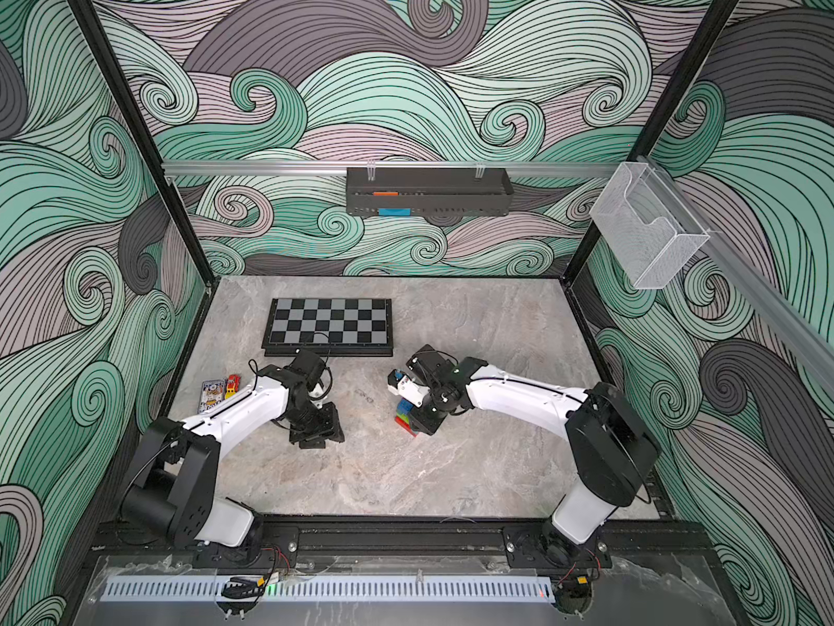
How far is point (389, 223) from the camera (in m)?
1.12
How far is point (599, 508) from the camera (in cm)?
53.6
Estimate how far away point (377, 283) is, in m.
1.23
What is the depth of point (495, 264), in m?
1.25
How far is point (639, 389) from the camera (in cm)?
95.8
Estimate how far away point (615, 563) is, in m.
0.73
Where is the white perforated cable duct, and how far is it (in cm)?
(324, 588), 71.0 cm
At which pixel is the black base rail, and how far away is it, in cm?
(658, 537), 77.7 cm
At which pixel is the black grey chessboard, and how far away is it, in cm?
(344, 327), 106.1 cm
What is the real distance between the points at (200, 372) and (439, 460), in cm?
65.7
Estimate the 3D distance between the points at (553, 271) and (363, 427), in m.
0.83
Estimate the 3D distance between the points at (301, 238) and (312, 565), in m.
0.84
